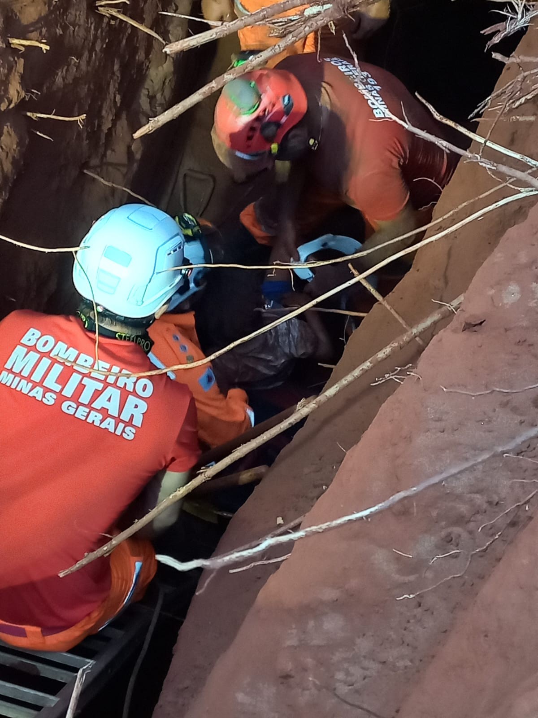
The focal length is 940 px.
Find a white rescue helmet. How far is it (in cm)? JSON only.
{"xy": [131, 261], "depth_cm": 214.5}
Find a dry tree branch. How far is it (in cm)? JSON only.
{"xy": [266, 438], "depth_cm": 181.8}
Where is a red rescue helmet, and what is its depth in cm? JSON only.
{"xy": [259, 111], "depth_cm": 237.4}
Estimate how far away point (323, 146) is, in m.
2.53
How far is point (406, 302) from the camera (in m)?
2.01
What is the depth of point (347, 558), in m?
1.54
